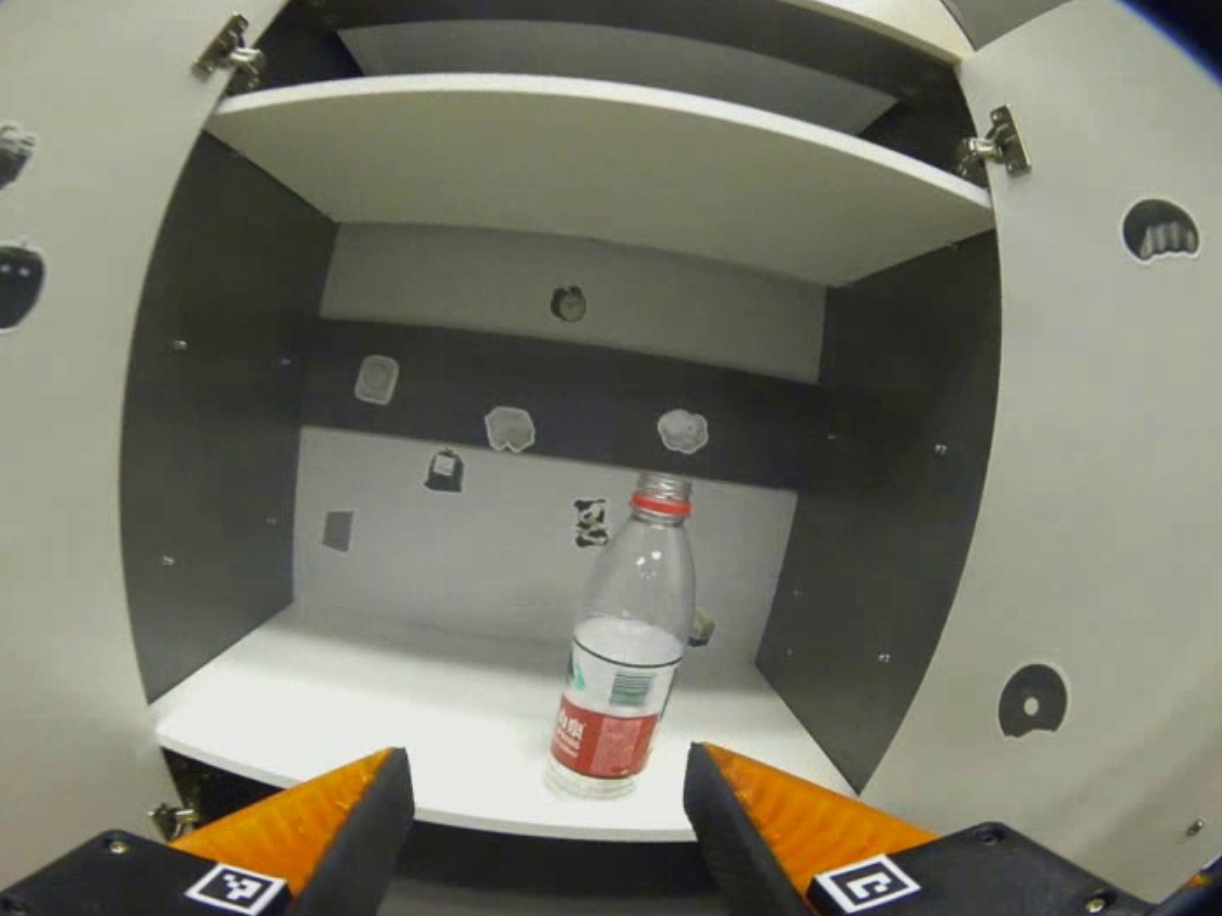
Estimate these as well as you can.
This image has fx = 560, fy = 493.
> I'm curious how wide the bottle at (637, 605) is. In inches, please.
Close to 2.4 inches.
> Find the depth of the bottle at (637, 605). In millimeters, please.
275 millimeters from the camera.
